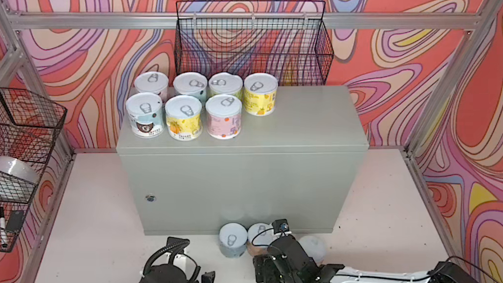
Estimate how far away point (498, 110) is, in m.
0.89
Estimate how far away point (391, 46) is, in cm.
101.5
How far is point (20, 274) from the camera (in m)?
0.98
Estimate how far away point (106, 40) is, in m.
0.98
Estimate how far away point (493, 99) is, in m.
0.89
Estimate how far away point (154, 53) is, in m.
1.01
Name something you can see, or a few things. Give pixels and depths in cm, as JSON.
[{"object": "silver tape roll", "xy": [8, 171], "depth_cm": 74.7}]
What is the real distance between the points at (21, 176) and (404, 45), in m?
1.02
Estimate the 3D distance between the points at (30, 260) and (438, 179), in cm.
126.4
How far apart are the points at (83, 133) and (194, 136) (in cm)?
62.3
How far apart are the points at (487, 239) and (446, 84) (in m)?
0.46
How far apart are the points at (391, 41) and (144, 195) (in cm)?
79.6
